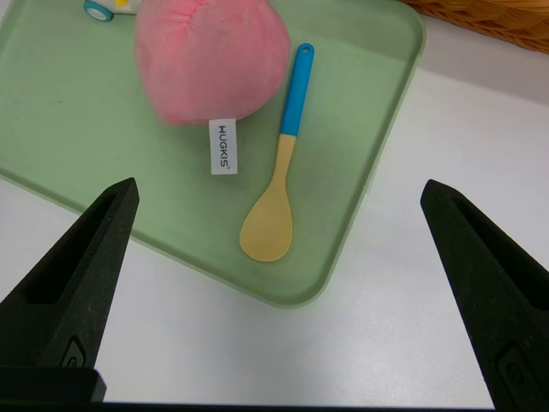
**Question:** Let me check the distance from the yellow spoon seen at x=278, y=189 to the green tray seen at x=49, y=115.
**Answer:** 23.3 cm

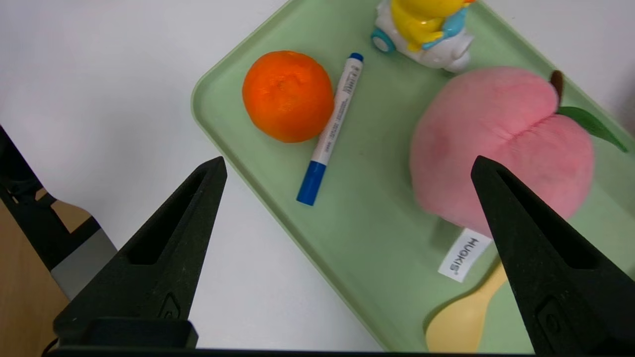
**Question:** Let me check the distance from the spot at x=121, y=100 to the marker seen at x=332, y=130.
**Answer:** 22.4 cm

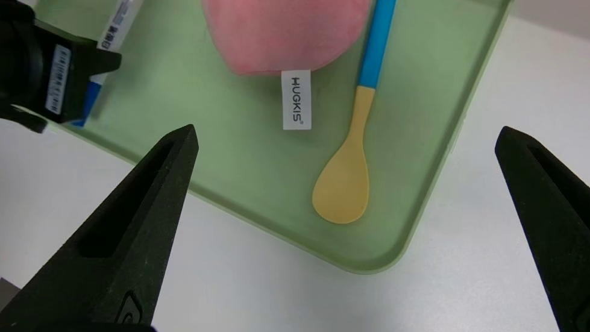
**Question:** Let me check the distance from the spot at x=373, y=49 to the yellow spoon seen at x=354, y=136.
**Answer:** 6.7 cm

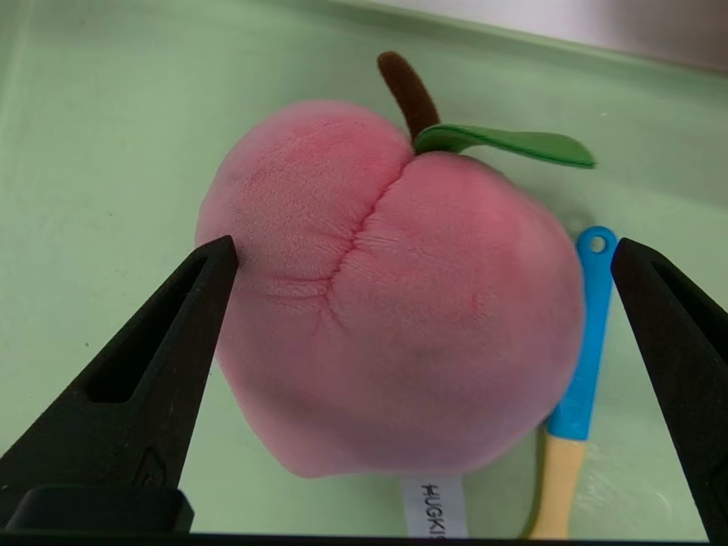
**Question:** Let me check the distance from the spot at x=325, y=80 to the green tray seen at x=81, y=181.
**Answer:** 13.1 cm

